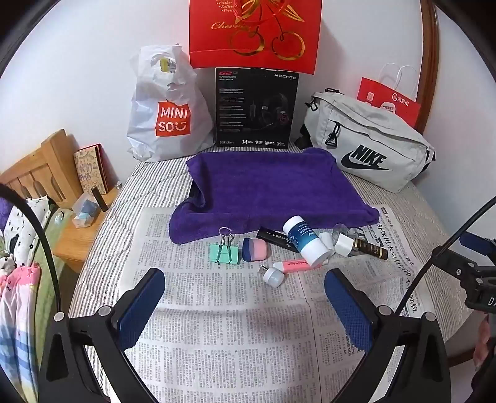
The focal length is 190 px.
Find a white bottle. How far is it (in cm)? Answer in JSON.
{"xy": [300, 234], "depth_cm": 26.3}
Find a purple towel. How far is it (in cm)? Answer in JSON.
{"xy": [248, 191], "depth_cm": 38.6}
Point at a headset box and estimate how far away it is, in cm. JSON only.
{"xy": [254, 99], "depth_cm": 42.6}
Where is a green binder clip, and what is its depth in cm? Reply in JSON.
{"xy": [219, 254], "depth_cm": 27.4}
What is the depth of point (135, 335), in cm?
6.4
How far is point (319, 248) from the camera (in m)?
0.24
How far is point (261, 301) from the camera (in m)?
0.23
